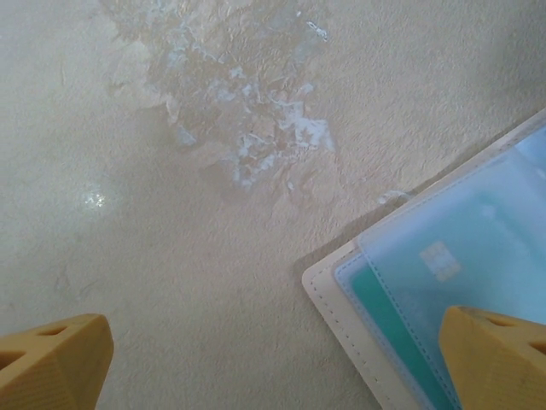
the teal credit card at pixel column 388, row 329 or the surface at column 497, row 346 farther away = the teal credit card at pixel column 388, row 329
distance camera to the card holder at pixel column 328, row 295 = 110 millimetres
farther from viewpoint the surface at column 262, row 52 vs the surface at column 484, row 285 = the surface at column 262, row 52
